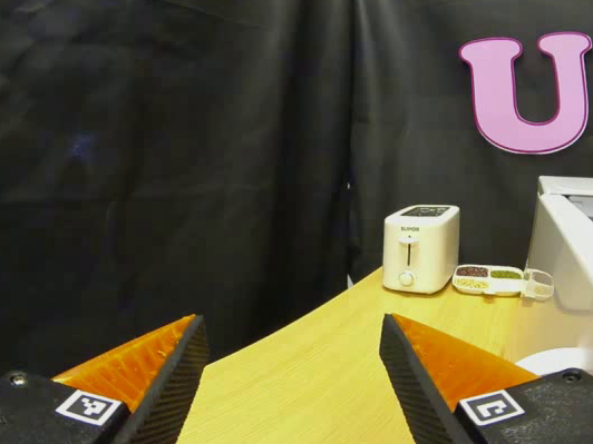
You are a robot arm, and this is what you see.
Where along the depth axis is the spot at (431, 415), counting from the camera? 7.9 cm.
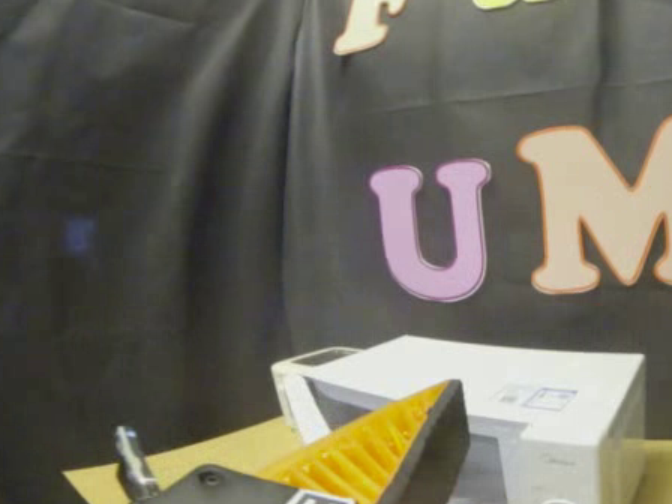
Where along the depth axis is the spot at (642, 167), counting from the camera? 61.8 cm.
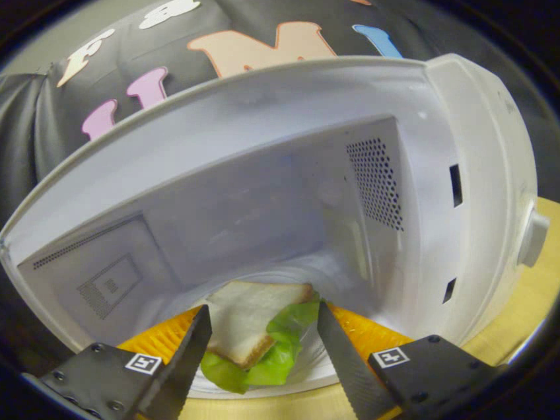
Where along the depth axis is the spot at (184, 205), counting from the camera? 32.3 cm.
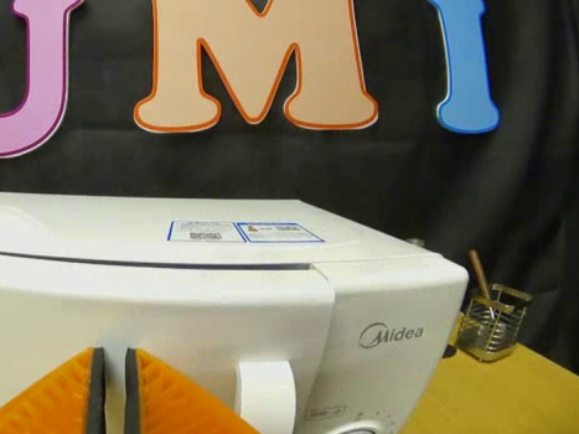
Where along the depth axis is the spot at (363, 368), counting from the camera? 17.8 cm.
